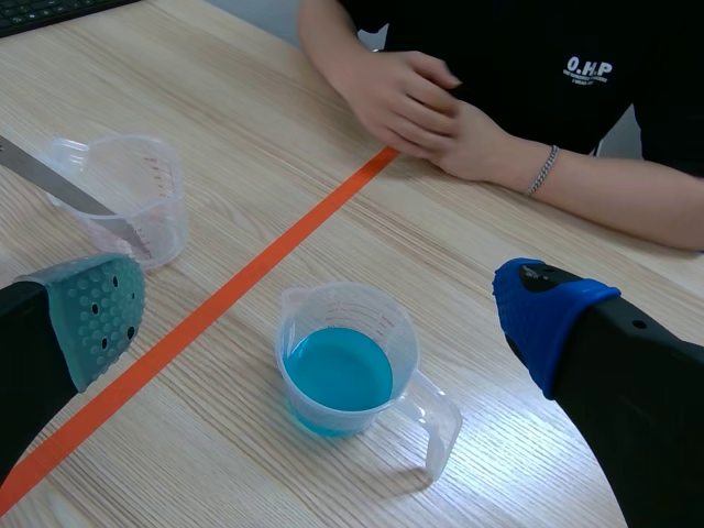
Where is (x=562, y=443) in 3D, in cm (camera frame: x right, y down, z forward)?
(16.5, 14.8, 34.4)

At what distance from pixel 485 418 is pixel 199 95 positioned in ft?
1.646

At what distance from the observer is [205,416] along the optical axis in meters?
0.317

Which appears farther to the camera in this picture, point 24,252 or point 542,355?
point 24,252

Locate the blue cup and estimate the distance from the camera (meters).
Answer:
(345,362), 0.336 meters

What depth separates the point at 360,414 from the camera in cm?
24.8

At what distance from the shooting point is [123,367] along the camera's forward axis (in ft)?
1.081

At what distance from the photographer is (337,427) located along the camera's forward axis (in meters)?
0.282

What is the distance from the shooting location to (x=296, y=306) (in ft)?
0.951

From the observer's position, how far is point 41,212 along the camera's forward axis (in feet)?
1.326

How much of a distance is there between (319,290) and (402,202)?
0.723ft

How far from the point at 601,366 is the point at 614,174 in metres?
0.480

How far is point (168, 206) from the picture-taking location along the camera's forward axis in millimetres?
327

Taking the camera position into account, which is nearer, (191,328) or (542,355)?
(542,355)

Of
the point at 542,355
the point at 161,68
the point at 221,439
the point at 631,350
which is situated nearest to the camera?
the point at 631,350

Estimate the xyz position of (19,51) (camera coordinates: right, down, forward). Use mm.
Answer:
(-436, -271, 547)

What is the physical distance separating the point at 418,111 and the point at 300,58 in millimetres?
269

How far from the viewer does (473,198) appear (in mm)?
506
